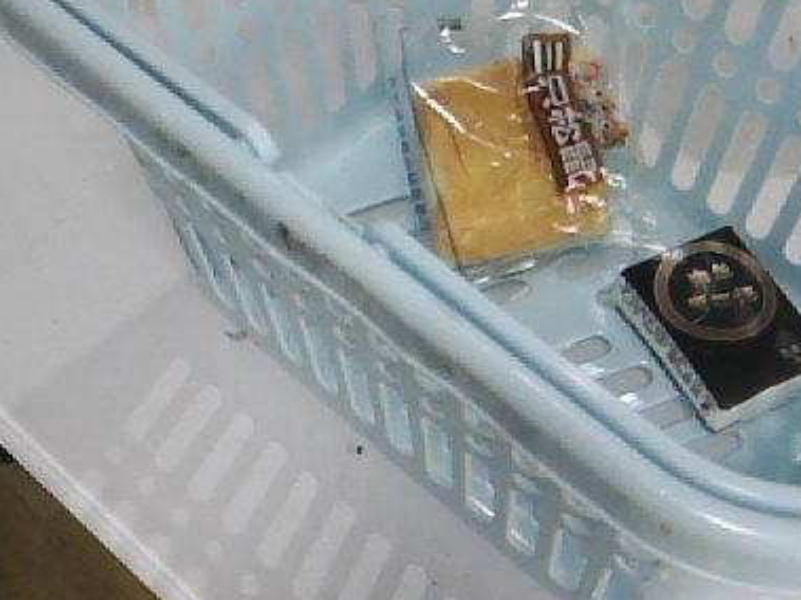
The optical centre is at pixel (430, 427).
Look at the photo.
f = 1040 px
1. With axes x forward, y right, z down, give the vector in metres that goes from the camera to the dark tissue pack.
(0.411, 0.107, -0.049)
